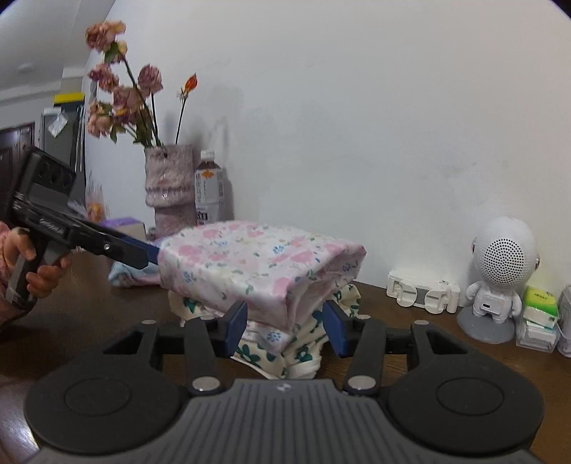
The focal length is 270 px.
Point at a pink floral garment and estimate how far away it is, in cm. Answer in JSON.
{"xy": [284, 271], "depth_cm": 17.7}
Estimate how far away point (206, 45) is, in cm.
54.6
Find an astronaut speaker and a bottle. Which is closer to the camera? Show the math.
Astronaut speaker: at (506, 256), depth ≈ 20.2 cm
Bottle: at (209, 179), depth ≈ 52.1 cm
Comparison: 20.2 < 52.1
Closer: astronaut speaker
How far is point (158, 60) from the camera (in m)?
0.73
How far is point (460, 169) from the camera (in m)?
0.28
